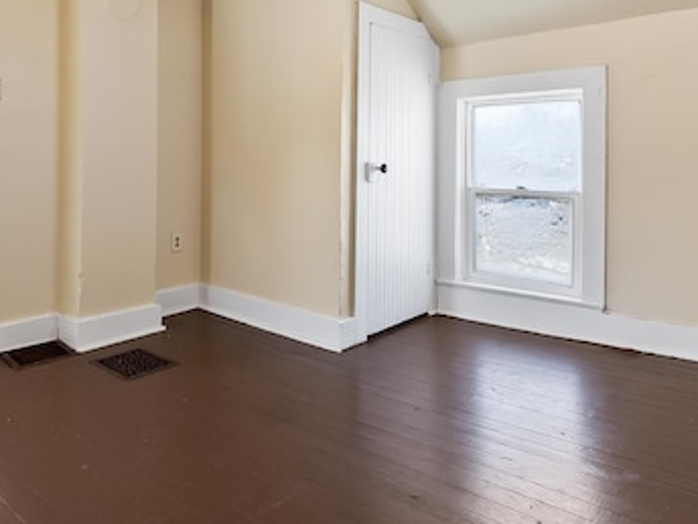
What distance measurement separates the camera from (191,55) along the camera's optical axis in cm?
380

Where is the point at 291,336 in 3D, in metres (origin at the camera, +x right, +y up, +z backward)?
(-0.37, -0.43, -3.49)

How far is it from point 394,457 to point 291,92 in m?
2.14

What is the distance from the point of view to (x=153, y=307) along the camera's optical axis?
3471 millimetres

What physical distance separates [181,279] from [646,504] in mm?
2973

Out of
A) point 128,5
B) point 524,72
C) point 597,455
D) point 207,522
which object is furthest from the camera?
point 524,72

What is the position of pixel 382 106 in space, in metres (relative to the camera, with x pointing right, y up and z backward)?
(0.19, 0.95, -3.38)

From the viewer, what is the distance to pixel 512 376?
119 inches

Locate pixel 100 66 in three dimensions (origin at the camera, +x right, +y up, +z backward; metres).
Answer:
(-1.42, 1.11, -2.97)

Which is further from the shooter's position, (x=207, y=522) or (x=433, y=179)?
(x=433, y=179)

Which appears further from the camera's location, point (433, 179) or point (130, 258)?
point (433, 179)

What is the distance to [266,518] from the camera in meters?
1.77

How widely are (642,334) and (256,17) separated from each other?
9.73 ft

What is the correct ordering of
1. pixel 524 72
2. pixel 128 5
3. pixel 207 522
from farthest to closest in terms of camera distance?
pixel 524 72, pixel 128 5, pixel 207 522

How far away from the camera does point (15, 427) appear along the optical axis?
2.21m

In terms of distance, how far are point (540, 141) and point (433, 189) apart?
0.75 metres

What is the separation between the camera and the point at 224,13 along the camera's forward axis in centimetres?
363

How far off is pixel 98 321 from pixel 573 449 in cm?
244

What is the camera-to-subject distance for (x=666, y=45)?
126 inches

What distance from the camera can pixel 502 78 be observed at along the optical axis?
145 inches

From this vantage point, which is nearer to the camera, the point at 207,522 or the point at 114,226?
the point at 207,522

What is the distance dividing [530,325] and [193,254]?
2.31 meters

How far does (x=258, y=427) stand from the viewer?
7.67 feet
